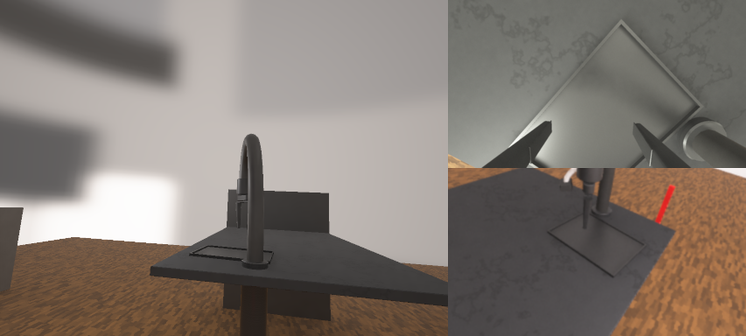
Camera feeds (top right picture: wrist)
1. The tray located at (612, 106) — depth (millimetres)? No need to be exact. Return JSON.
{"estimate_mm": 219}
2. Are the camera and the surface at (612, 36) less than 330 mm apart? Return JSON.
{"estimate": true}
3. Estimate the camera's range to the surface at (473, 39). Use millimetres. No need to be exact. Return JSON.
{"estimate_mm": 189}
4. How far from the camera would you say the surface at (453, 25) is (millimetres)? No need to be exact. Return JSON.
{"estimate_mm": 184}
